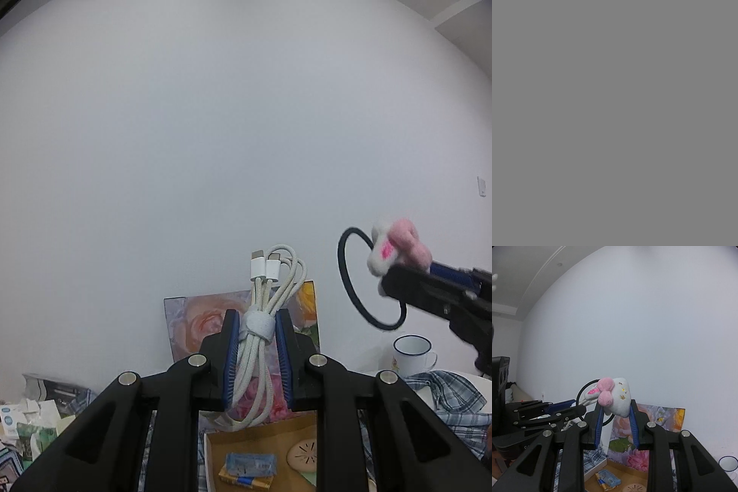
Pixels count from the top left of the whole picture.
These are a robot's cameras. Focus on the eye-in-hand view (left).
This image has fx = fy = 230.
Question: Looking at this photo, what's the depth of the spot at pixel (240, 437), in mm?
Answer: 329mm.

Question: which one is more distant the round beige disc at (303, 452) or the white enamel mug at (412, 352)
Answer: The white enamel mug.

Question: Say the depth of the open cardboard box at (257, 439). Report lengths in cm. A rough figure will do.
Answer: 33cm.

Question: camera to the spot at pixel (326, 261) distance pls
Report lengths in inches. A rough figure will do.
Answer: 19in.

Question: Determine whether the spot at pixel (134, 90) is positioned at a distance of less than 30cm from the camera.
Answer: Nope.

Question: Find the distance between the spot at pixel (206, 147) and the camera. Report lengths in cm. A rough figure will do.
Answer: 43cm.

